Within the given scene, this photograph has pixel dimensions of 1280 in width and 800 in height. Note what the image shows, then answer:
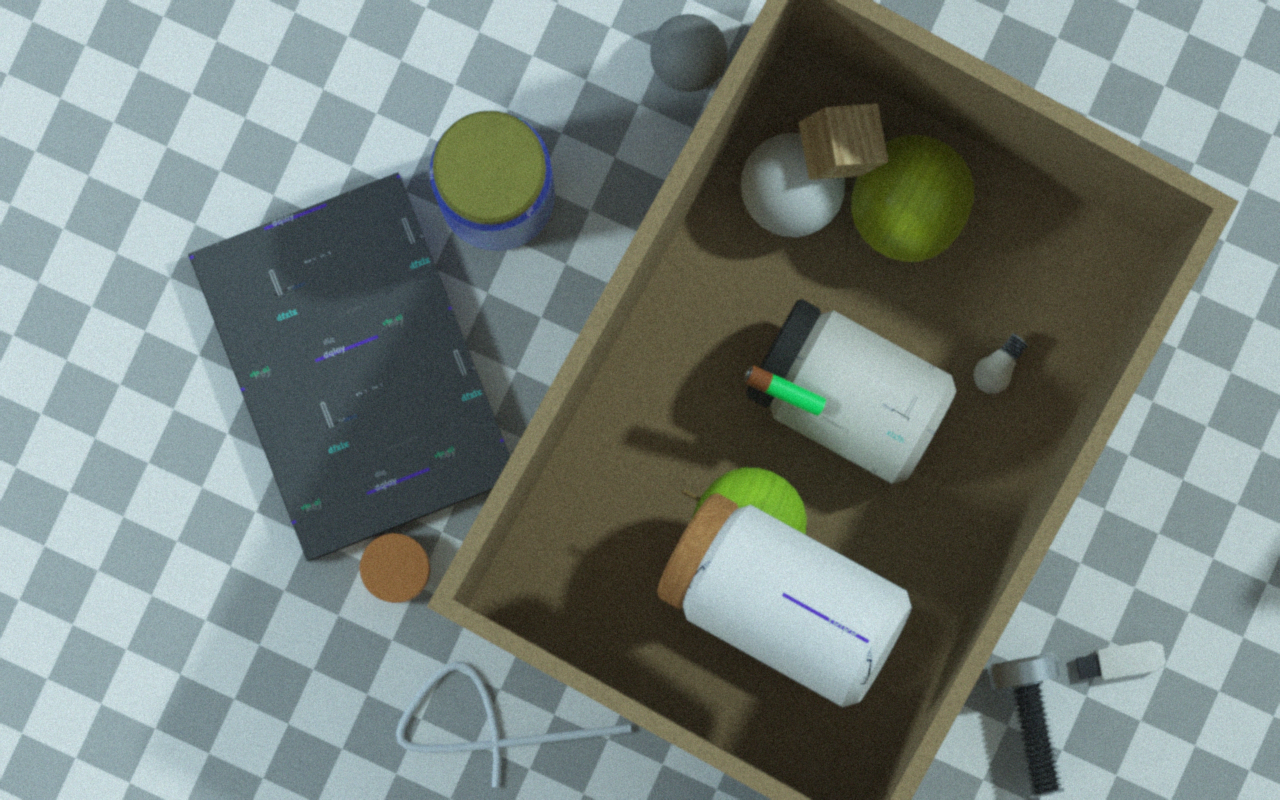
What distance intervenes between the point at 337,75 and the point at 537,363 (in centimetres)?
19.5

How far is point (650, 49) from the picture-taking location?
205.7cm

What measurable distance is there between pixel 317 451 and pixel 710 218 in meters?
0.252

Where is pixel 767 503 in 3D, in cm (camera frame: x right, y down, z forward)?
(6.7, 5.4, 196.3)

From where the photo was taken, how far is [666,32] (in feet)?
6.711

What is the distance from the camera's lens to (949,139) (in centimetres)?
207.5

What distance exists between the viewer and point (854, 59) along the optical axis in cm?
203.6

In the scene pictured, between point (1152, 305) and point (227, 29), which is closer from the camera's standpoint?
point (1152, 305)

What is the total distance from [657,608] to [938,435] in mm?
182

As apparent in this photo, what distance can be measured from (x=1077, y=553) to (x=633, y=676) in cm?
25.3

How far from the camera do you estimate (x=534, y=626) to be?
6.742 ft

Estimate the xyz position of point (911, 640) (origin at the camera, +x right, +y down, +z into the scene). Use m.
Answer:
(0.149, 0.132, 2.054)

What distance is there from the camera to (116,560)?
6.761ft

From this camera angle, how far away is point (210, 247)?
2058 millimetres

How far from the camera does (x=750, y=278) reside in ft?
6.789
